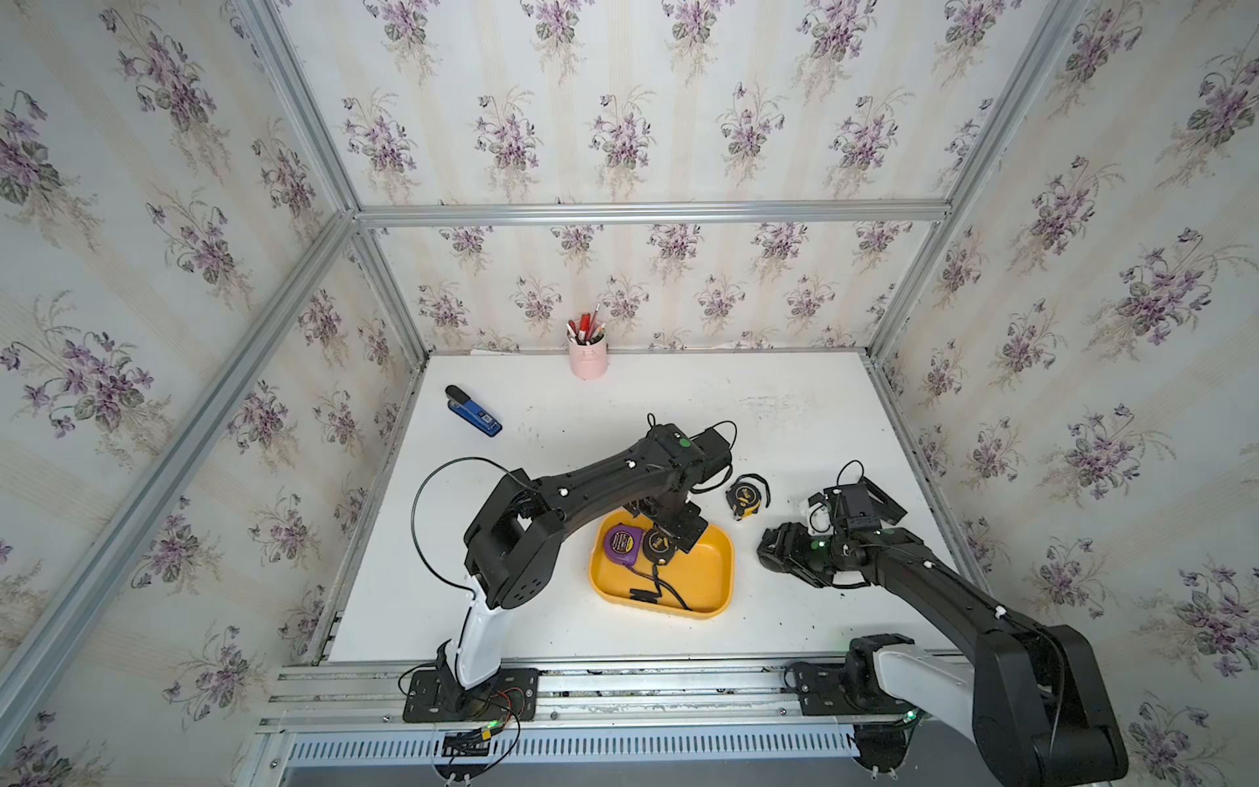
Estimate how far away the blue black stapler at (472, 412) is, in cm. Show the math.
Edges: (444, 391), (500, 434)
Actual span ~ 16.4 cm
Span in pixels = sqrt((500 - 444)**2 + (434 - 391)**2) = 71 px
Focal length ~ 480 px
Depth = focal length * actual span / span in pixels = 480 * 16.4 / 71 = 110.9 cm
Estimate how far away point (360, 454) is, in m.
1.012
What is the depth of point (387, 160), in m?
0.896
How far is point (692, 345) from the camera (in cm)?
125.9
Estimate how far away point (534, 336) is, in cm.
122.6
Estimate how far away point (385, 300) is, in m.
1.099
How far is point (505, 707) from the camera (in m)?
0.730
